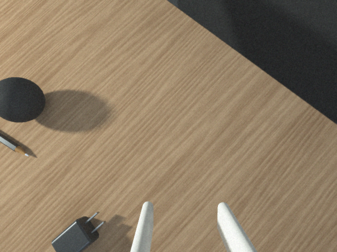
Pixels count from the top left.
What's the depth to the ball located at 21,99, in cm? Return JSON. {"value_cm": 23.6}
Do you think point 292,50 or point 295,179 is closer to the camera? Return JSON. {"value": "point 295,179"}
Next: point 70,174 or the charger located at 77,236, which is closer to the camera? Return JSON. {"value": "charger located at 77,236"}
